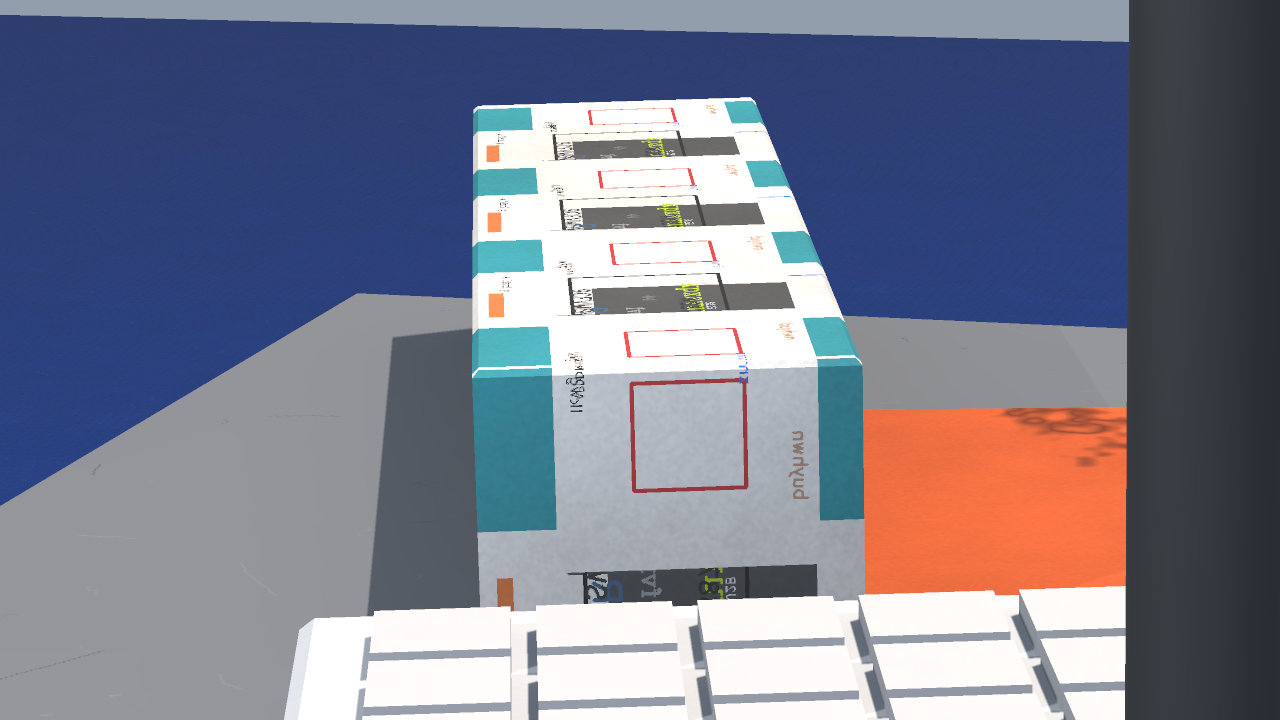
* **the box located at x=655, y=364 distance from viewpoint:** 47.9 centimetres.
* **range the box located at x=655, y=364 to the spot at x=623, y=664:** 5.6 centimetres.
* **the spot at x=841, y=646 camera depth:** 43.9 centimetres.
